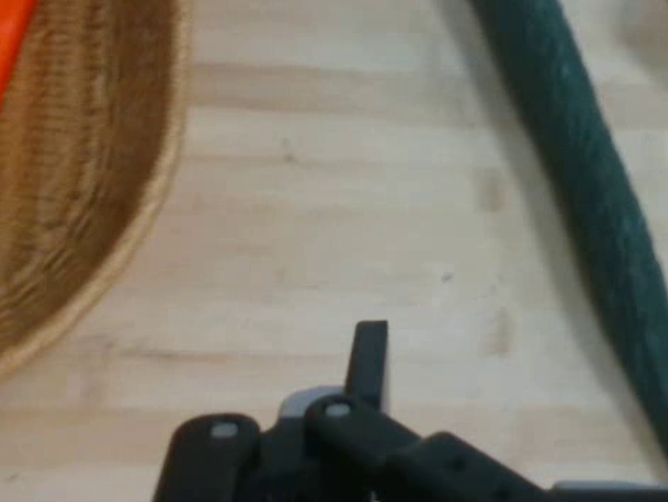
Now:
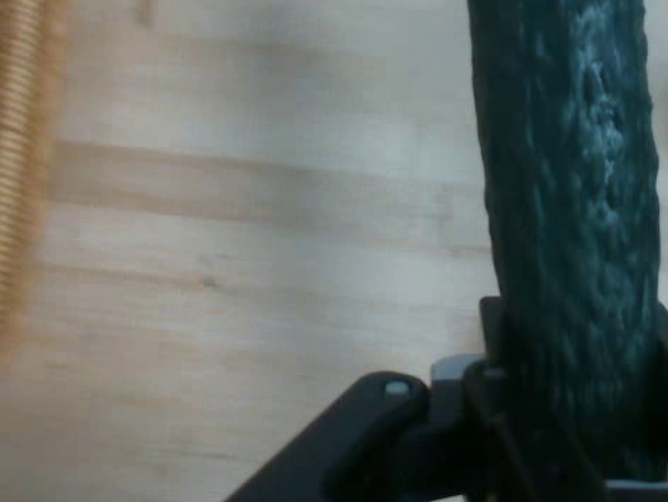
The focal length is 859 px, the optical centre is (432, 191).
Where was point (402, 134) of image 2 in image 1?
[422, 43]
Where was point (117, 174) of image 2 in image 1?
[208, 82]
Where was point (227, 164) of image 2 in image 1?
[293, 71]
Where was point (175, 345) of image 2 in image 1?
[268, 206]
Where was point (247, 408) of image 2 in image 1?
[328, 248]
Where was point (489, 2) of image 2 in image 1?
moved
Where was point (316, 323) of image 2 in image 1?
[374, 182]
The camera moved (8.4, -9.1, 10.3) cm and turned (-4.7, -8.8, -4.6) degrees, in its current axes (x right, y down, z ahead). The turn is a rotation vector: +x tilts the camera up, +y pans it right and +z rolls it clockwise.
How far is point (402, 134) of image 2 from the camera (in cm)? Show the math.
Match in image 1: (422, 43)
Lens distortion: small
Without the rotation = (422, 43) rotated by (4.7, 8.8, 4.6) degrees = (571, -28)
Parallax in x = 571 − 402 = 169 px
Pixels from centre = 571 − 432 = 139 px
Depth = (focal length × move right − pixels from centre × move ahead) / parallax = (859 × 8.4 − 139 × 10.3) / 169 = (7215.6 − 1431.7) / 169 = 5783.9 / 169 = 34.2 cm
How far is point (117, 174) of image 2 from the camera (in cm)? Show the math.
Match in image 1: (208, 82)
Lens distortion: small
Without the rotation = (208, 82) rotated by (4.7, 8.8, 4.6) degrees = (354, 1)
Parallax in x = 354 − 117 = 237 px
Pixels from centre = 354 − 432 = -78 px
Depth = (focal length × move right − pixels from centre × move ahead) / parallax = (859 × 8.4 − (-78) × 10.3) / 237 = (7215.6 − (-803.4)) / 237 = 8019 / 237 = 33.8 cm
